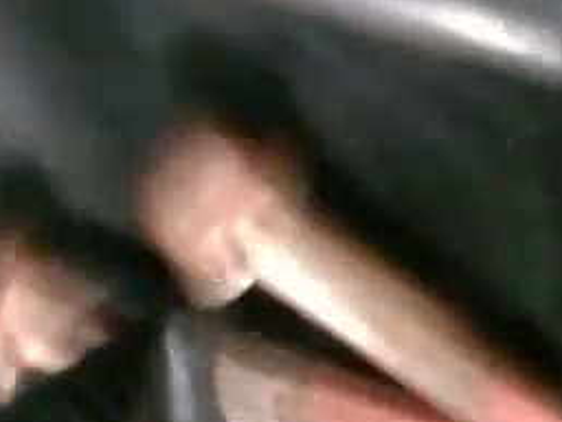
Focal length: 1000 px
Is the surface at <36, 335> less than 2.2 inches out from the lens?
no
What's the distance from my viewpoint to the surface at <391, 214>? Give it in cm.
11 centimetres
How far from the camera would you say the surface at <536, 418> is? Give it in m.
0.12 metres
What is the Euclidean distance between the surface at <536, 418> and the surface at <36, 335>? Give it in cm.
6 centimetres
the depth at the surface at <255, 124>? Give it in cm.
11 centimetres
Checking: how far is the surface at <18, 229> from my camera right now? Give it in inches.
5 inches
